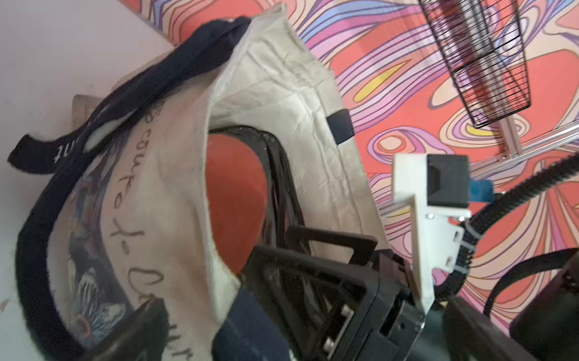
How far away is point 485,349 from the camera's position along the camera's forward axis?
0.231ft

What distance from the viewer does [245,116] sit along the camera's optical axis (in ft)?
1.19

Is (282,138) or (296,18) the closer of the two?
(282,138)

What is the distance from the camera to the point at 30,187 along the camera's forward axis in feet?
0.92

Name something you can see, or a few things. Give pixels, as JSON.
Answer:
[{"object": "navy handle", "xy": [38, 256]}]

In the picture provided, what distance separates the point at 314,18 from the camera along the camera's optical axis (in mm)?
514

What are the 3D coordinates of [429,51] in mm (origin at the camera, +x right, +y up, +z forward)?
(299, 258, 577)

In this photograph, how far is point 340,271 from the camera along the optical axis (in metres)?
0.17

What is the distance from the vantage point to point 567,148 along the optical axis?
73.4cm

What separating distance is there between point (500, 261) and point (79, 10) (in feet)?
3.33

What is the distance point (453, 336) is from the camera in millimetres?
86

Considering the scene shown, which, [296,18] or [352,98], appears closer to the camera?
[296,18]

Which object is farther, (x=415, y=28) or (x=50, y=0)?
(x=415, y=28)

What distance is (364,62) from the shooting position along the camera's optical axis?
59.0 cm

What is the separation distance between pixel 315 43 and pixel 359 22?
9.1cm

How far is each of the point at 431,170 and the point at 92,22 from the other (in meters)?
0.47

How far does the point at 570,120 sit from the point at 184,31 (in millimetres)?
986

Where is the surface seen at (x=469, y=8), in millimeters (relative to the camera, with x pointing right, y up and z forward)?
(318, 285, 468)
